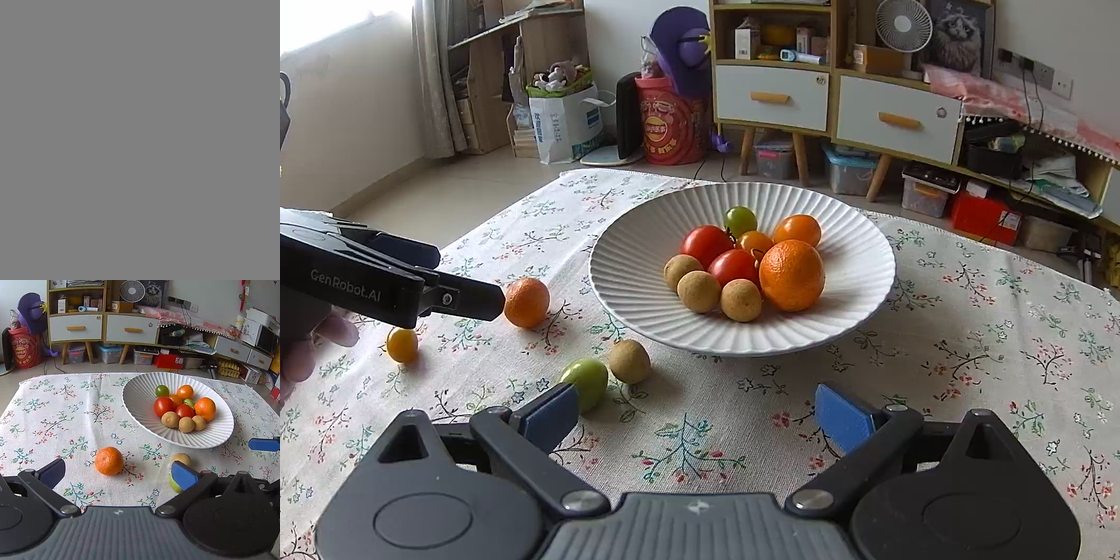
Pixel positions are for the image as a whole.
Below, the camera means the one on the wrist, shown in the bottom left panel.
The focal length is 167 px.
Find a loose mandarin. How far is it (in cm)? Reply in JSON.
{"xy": [109, 461], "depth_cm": 19.5}
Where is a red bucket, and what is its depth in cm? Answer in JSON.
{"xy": [26, 348], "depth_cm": 101.4}
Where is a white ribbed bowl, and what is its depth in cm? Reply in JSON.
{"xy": [141, 395], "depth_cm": 30.4}
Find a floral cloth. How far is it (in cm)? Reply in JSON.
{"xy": [57, 415], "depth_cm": 28.6}
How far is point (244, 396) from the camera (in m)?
0.408
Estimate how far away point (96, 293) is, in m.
0.918
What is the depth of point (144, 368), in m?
1.195
